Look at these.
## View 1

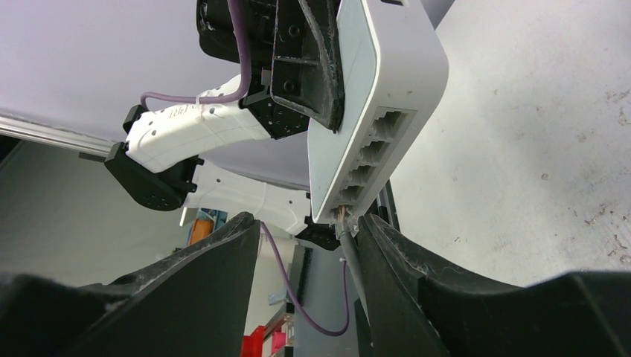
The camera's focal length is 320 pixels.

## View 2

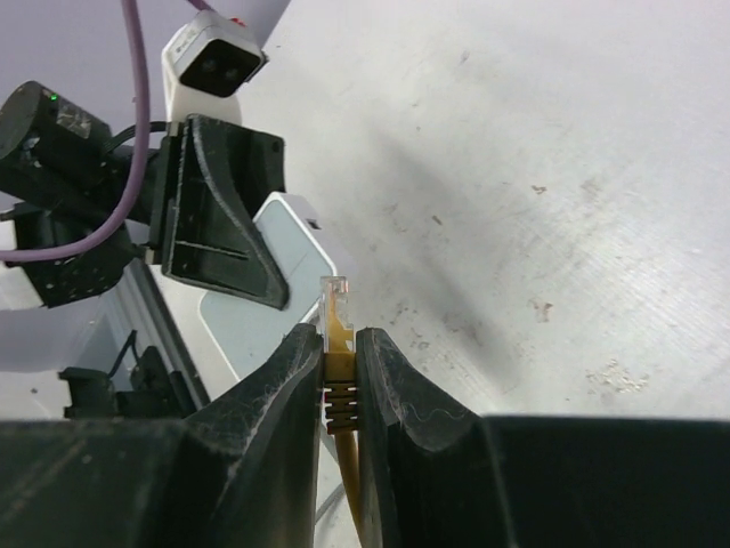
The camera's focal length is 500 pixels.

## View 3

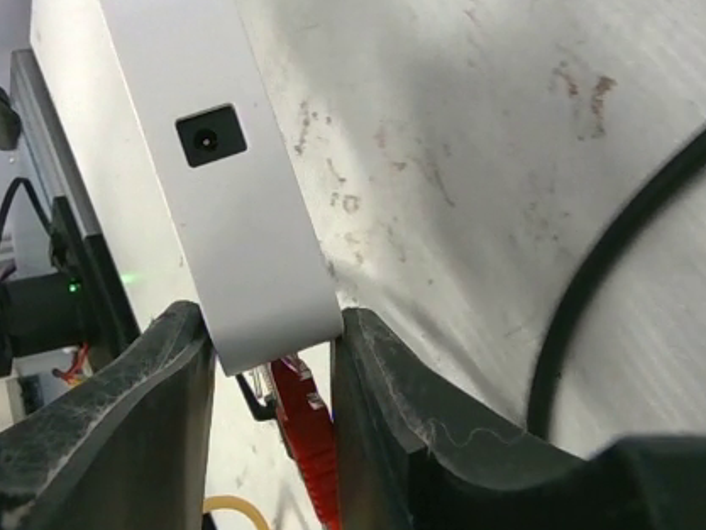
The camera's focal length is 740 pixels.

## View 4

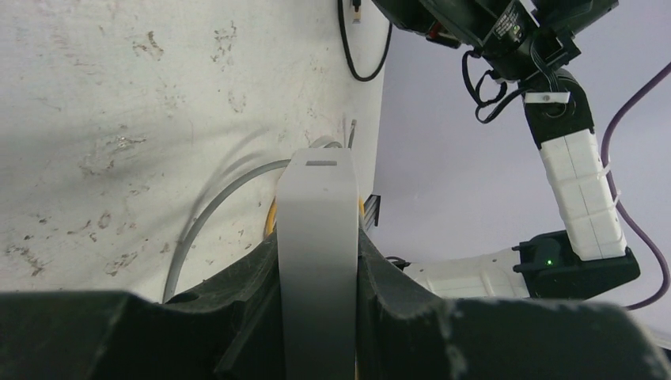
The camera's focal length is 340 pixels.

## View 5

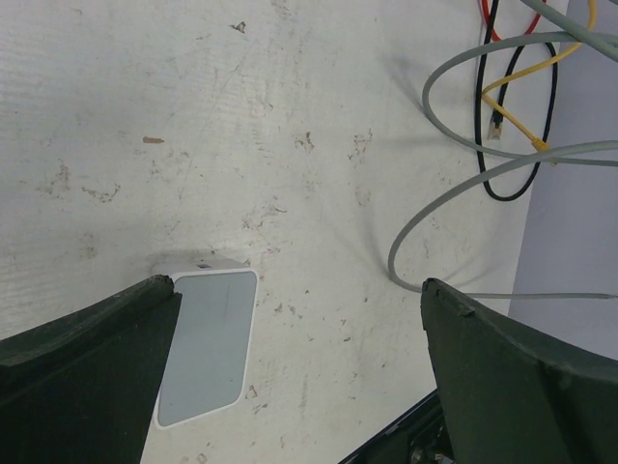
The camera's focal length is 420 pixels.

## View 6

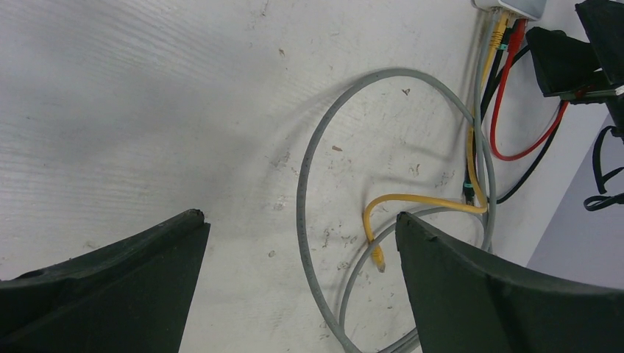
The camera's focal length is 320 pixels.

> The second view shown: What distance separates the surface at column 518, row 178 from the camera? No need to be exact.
about 41 cm
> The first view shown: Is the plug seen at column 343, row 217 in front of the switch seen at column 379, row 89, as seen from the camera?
nope
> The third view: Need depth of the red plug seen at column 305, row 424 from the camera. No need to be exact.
about 14 cm
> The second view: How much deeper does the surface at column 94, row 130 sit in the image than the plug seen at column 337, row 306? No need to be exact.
about 17 cm
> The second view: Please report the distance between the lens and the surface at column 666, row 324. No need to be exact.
about 33 cm
